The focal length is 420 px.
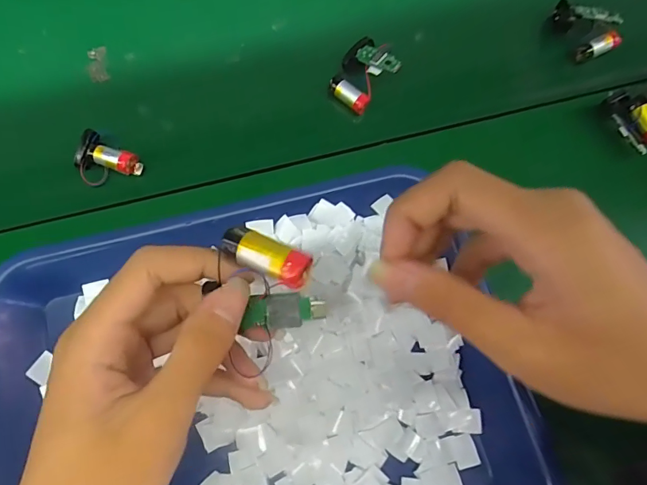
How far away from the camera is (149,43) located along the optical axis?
0.370 meters

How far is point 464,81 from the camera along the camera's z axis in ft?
1.262

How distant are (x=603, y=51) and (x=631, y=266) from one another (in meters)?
0.325

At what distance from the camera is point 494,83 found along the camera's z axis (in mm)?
394

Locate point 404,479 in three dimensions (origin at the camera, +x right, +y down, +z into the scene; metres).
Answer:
(0.052, 0.155, 0.278)

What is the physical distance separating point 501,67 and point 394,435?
0.331m

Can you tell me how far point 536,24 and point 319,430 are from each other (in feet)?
1.346

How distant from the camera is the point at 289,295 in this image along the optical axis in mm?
187

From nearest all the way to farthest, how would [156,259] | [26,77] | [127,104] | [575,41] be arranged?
[156,259] → [127,104] → [575,41] → [26,77]

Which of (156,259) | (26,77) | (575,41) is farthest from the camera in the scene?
(26,77)

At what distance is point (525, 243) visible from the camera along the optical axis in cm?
14.6

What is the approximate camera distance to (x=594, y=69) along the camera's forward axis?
0.392 metres

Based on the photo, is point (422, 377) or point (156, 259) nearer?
point (156, 259)

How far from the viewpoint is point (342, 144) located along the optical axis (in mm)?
386

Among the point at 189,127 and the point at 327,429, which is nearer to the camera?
the point at 327,429

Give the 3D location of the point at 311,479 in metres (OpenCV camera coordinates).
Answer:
(-0.009, 0.154, 0.271)

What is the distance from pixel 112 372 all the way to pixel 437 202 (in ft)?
0.457

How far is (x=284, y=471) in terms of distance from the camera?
0.270 m

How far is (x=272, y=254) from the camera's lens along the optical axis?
0.541 ft

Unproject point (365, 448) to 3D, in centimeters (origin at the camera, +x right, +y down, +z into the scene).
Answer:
(2.6, 13.6, 27.9)

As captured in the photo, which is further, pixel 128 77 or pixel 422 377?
pixel 128 77

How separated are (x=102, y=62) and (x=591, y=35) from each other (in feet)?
1.418

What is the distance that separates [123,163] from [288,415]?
22.8cm
